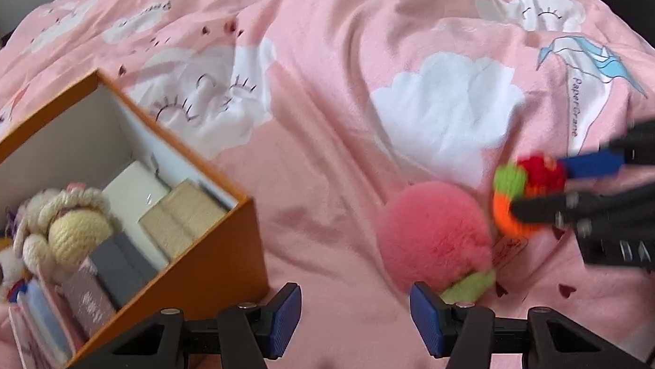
Query: How far is the box @ column 91, row 131 from where the picture was taken? In cm, please. Roughly is fine.
Result: 25 cm.
Query: Distance, the box @ column 91, row 131 to the fluffy pink pompom @ column 433, row 231? In cm, please. Roughly is fine.
Result: 31 cm.
Query: The pink cloud-print bedspread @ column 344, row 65 is how far from the camera? In cm, please. Roughly is fine.
Result: 29 cm.
Query: Determine whether the fluffy pink pompom is wider than 3.2 cm. Answer yes or no.
Result: Yes.
